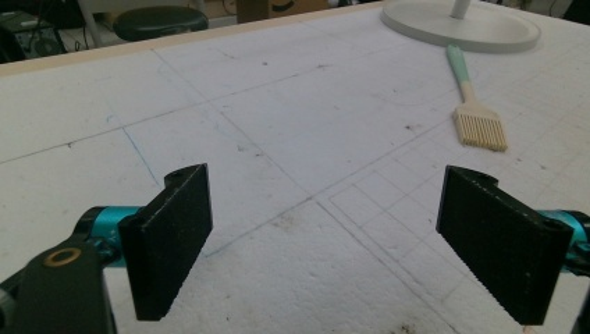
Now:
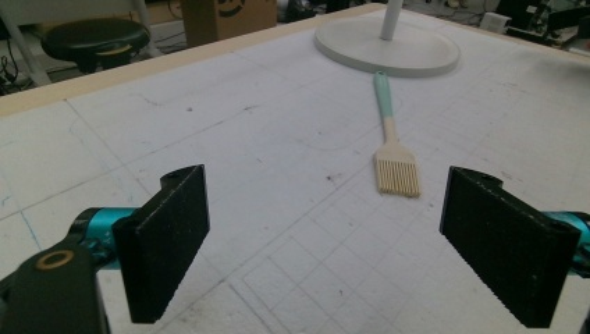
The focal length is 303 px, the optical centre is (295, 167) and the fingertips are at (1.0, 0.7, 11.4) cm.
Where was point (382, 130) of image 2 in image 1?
[459, 93]
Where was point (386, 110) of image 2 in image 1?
[462, 76]
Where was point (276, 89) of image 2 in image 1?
[346, 53]
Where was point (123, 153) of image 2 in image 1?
[207, 92]
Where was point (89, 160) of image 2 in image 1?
[177, 95]
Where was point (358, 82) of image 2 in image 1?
[429, 53]
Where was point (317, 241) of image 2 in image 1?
[402, 177]
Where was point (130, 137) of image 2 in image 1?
[212, 80]
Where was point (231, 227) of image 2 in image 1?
[314, 157]
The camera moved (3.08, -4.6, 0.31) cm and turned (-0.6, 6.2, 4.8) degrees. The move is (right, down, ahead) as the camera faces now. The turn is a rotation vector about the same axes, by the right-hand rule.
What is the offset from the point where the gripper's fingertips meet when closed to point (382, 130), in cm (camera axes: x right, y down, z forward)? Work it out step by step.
Same point in image 1: (459, 93)
Lens distortion: small
Without the rotation = (459, 93) rotated by (0.6, -6.2, -4.8) degrees = (413, 82)
Disparity in y = 82 - 130 = -48 px
Pixels from centre = 82 - 167 = -85 px
Depth = (focal length · move down - pixels from centre · move ahead) / disparity = (303 · (-4.6) - (-85) · 0.31) / (-48) = (-1393.8 - (-26.35)) / (-48) = -1367.45 / (-48) = 28.5 cm
Right of the camera = (x - centre x) · depth / focal length = (382 - 295) · 28.5 / 303 = 8.2 cm
Down from the camera = (y - centre y) · depth / focal length = (130 - 167) · 28.5 / 303 = -3.5 cm
Offset = (right, down, depth) - fingertips = (8.2, -3.5, 28.5) - (1.0, 0.7, 11.4) = (7.2, -4.2, 17.1) cm
Between the fingers? no
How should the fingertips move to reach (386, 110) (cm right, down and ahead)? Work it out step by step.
Same point in image 1: (462, 76)
Lens distortion: small
Without the rotation = (462, 76) rotated by (0.6, -6.2, -4.8) degrees = (414, 65)
Disparity in y = 65 - 110 = -45 px
Pixels from centre = 65 - 167 = -102 px
Depth = (focal length · move down - pixels from centre · move ahead) / disparity = (303 · (-4.6) - (-102) · 0.31) / (-45) = (-1393.8 - (-31.62)) / (-45) = -1362.18 / (-45) = 30.3 cm
Right of the camera = (x - centre x) · depth / focal length = (386 - 295) · 30.3 / 303 = 9.1 cm
Down from the camera = (y - centre y) · depth / focal length = (110 - 167) · 30.3 / 303 = -5.7 cm
Offset = (right, down, depth) - fingertips = (9.1, -5.7, 30.3) - (1.0, 0.7, 11.4) = (8.1, -6.4, 18.9) cm
Between the fingers? no
